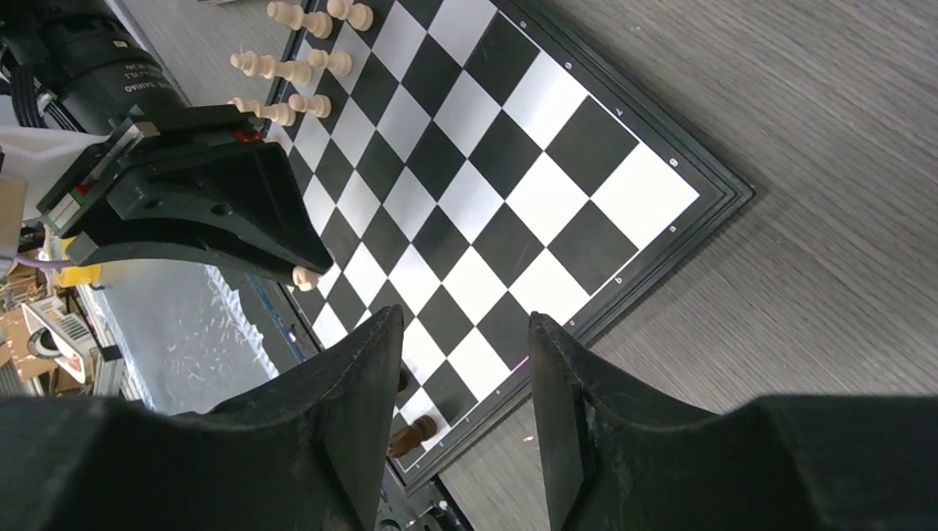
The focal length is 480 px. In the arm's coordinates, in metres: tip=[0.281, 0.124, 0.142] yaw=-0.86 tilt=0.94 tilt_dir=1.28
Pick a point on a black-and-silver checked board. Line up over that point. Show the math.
Black-and-silver checked board: at (512, 194)
Where the gripper would land: (600, 276)
Gap right in the picture ≈ -0.052 m
Gap up in the picture ≈ 0.041 m
Picture right, in the arm's axes = (cos(yaw), sin(yaw)) = (cos(-0.86), sin(-0.86)) = (0.652, -0.758)
Picture up, in the arm's axes = (-sin(yaw), cos(yaw)) = (0.758, 0.652)
Move = gap right × picture right + gap up × picture up = -0.052 × (0.652, -0.758) + 0.041 × (0.758, 0.652) = (-0.003, 0.066) m
Target = tip + move = (0.281, 0.124) + (-0.003, 0.066) = (0.278, 0.190) m
Length of the move = √((-0.003)² + 0.066²) = 0.066 m
Already lined up (within 0.02 m)? 0.066 ≥ 0.02, so no
